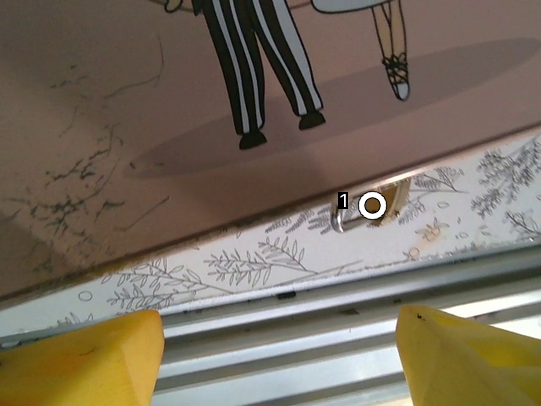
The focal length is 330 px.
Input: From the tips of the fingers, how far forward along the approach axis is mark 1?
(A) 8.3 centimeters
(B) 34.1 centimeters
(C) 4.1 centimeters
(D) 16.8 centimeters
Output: A
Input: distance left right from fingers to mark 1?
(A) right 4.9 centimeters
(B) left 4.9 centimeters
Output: A
